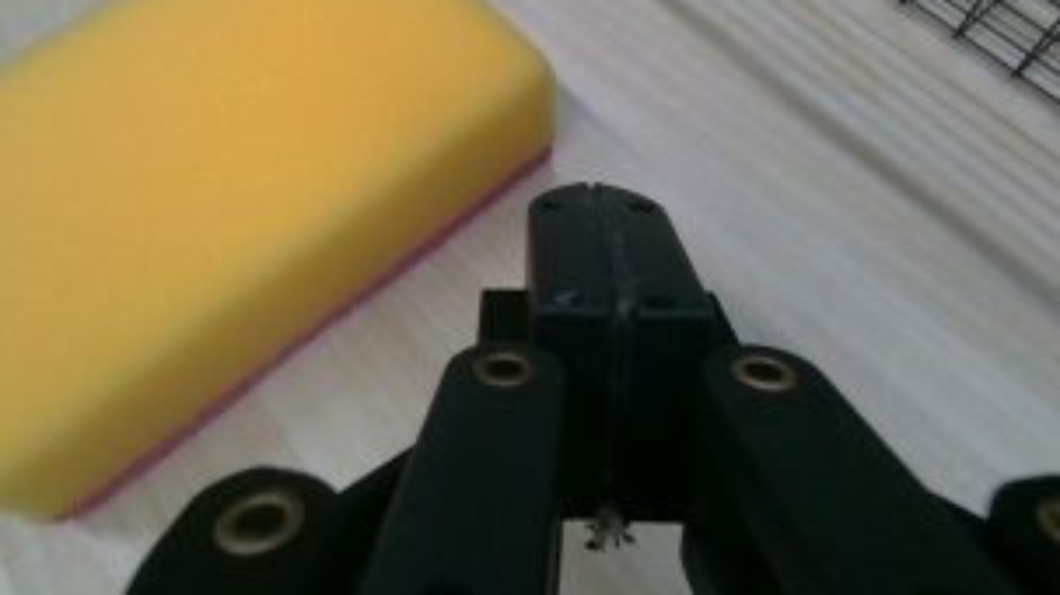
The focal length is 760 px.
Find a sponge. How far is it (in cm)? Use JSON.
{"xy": [141, 208], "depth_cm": 12.3}
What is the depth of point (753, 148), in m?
0.15
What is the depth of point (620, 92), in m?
0.16
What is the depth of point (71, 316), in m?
0.12
